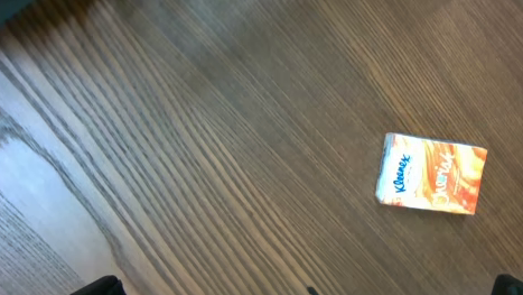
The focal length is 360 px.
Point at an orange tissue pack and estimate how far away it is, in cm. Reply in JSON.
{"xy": [431, 169], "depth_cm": 26.3}
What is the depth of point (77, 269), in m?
0.28
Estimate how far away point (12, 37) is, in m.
0.26
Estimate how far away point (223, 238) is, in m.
0.28
